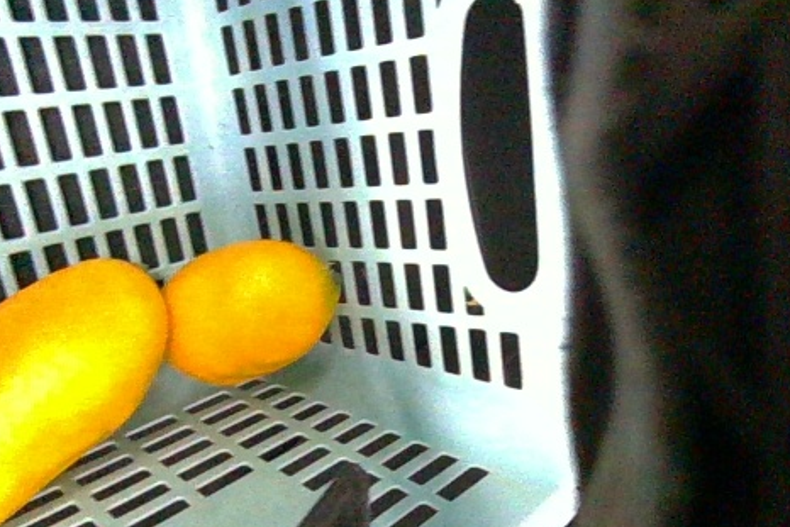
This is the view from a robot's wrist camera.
Please tell me whether the lemon @ (246, 307) or the mango @ (19, 395) is farther from the camera.
The lemon
Planning a pinch grasp: is the lemon @ (246, 307) narrower than the 3.8 cm finger gap?
No
